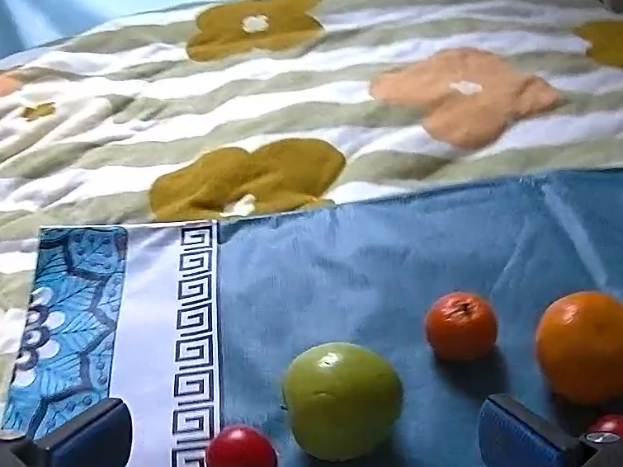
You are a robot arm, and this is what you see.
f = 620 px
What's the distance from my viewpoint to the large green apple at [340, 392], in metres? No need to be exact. about 0.26 m
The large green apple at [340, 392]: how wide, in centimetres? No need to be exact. about 5 cm
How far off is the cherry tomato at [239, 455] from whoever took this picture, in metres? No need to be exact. about 0.27 m
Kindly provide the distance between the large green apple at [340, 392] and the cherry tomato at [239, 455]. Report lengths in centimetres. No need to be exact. about 5 cm
